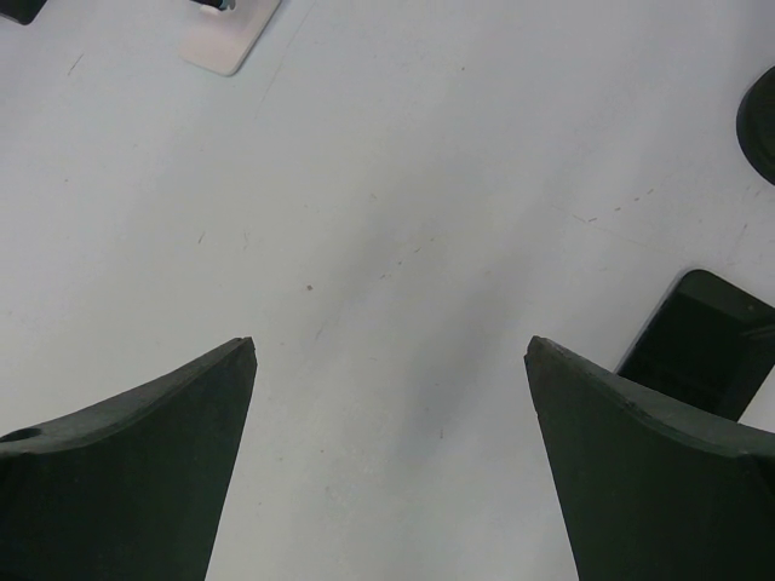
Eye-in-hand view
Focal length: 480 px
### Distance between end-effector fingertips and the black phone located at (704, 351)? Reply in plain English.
Distance is 24.7 cm.

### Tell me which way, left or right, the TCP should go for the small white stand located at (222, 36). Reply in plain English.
From what I can see, left.

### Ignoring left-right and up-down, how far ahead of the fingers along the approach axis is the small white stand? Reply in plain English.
Estimated 36.8 cm.

